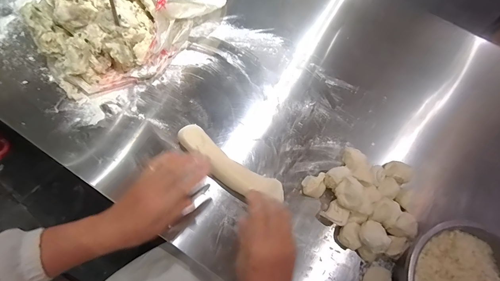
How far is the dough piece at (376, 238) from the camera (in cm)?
40.9
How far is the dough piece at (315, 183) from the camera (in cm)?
46.1
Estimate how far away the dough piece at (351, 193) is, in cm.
43.4
